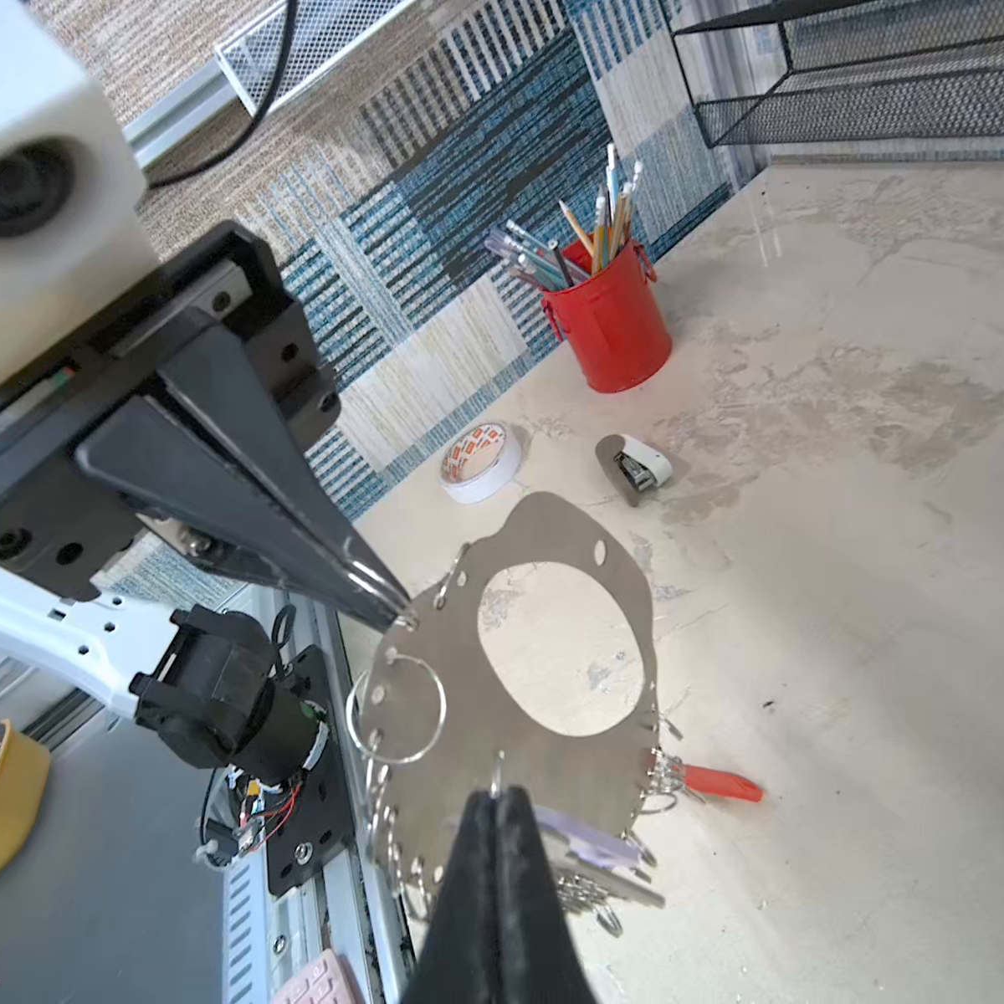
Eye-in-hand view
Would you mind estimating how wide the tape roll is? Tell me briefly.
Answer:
Maybe 8.4 cm.
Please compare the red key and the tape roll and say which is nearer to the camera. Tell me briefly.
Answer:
the red key
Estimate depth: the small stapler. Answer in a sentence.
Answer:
I'd estimate 45.4 cm.
